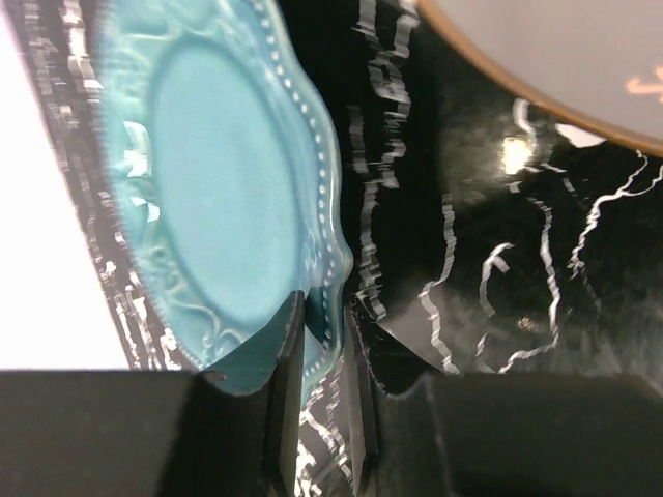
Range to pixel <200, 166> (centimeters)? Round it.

20

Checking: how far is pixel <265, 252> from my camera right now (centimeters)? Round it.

19

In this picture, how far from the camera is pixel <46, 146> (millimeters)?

355

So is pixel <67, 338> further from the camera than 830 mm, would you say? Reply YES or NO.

NO

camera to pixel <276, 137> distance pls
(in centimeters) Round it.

17

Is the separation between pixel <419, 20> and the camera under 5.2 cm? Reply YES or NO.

NO

